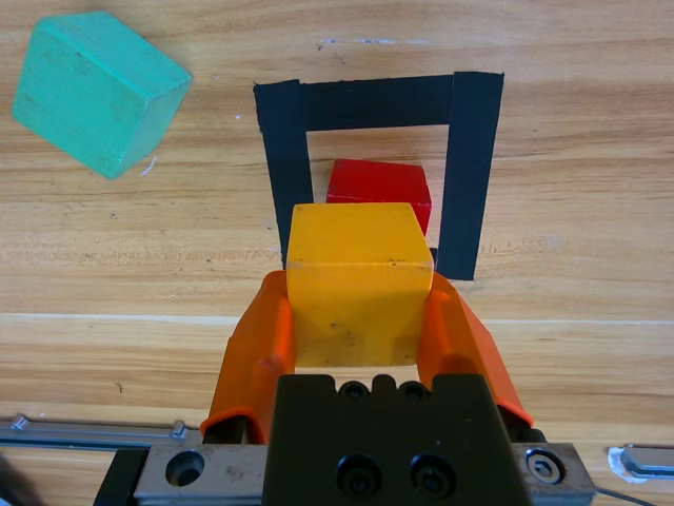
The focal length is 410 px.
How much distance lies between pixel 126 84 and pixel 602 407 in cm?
31.6

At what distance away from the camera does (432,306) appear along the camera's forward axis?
0.120 meters

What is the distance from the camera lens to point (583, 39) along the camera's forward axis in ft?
0.505

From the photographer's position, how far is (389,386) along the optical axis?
82 mm

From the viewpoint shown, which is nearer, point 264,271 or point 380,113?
point 380,113

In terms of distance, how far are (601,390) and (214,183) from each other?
0.262 m

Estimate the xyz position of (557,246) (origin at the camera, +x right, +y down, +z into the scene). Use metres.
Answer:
(0.110, -0.008, 0.204)

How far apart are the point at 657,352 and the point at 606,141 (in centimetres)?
14.0

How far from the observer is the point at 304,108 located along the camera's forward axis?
17.7cm

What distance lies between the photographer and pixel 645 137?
17.1 cm

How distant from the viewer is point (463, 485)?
0.201ft

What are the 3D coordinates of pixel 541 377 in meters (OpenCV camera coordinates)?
(0.128, 0.072, 0.256)

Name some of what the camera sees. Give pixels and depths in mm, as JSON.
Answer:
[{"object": "teal-green cube", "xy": [100, 90], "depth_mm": 140}, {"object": "red cube", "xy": [379, 186], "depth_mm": 168}, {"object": "yellow cube", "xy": [358, 286], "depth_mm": 119}]

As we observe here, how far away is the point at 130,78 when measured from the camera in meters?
0.141

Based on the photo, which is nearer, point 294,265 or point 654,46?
point 294,265

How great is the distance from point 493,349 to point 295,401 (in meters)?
0.056

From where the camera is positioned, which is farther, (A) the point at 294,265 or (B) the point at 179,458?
(A) the point at 294,265

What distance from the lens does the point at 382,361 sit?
13.6 centimetres
